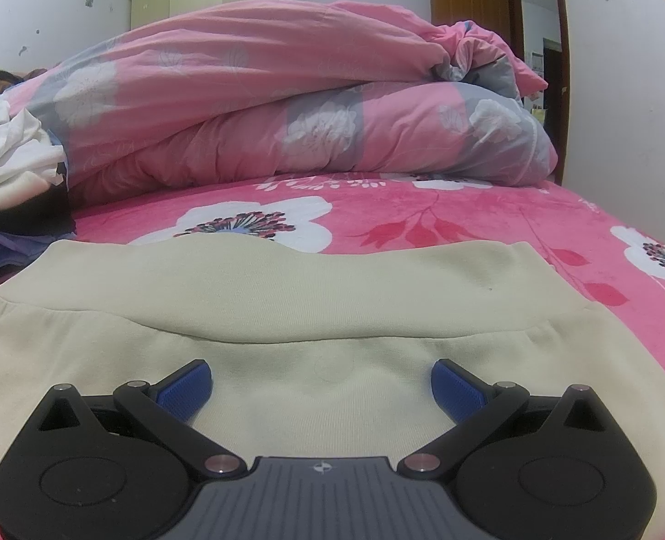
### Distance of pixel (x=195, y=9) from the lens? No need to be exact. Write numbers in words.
one hundred fifty-three centimetres

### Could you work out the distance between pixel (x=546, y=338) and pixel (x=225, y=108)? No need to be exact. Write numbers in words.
fifty-four centimetres

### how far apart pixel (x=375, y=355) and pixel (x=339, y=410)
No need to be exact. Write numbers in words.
three centimetres

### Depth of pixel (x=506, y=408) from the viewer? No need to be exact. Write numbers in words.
seven centimetres

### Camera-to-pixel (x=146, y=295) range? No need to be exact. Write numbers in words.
fifteen centimetres

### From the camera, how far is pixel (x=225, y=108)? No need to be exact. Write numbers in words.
fifty centimetres

